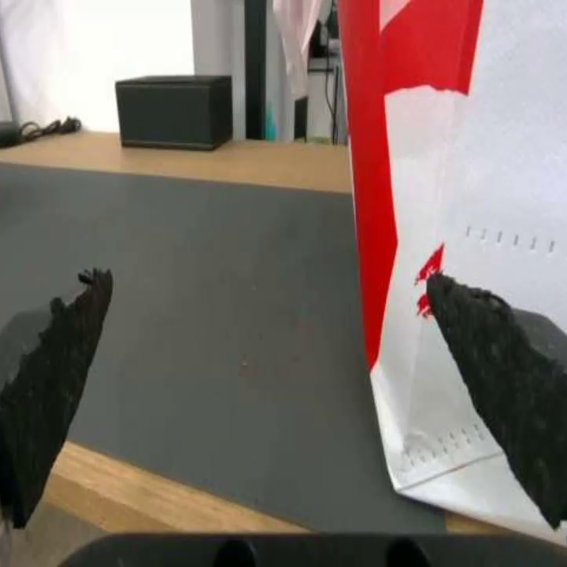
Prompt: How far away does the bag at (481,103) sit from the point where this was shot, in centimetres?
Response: 13.7 cm

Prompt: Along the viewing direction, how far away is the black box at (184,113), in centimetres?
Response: 72.2 cm

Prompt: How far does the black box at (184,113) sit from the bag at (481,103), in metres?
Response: 0.644 m

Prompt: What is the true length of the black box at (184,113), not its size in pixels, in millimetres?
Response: 226 mm

